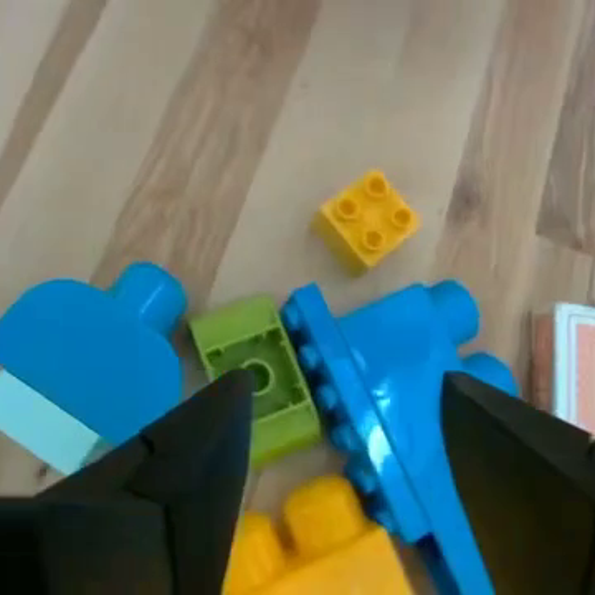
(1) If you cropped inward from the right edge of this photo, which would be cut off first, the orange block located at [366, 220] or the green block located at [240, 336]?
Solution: The orange block.
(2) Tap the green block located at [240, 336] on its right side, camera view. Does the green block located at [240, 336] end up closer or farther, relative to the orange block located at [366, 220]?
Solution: Farther.
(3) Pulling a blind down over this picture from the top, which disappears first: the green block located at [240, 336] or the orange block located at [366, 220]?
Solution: The orange block.
